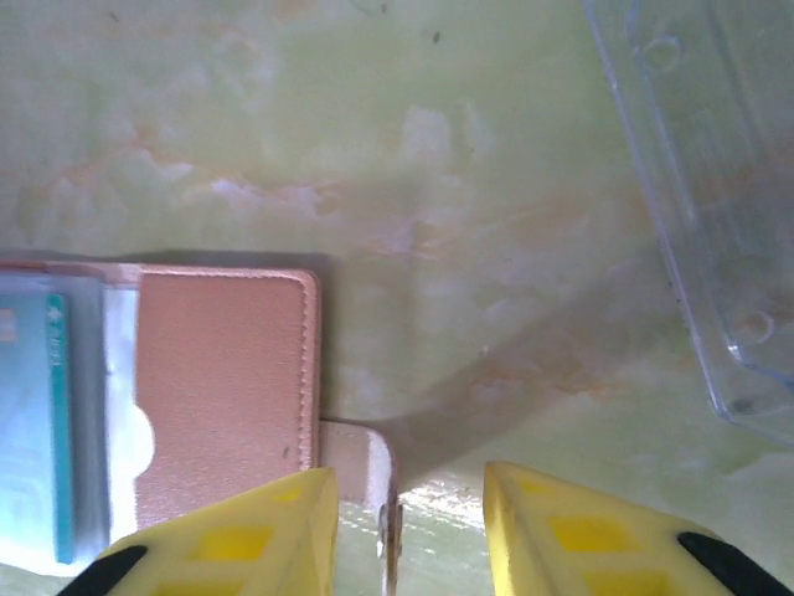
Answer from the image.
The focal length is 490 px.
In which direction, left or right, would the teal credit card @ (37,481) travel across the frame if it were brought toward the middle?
Right.
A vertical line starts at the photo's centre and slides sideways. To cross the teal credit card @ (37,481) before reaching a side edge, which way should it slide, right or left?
Left.
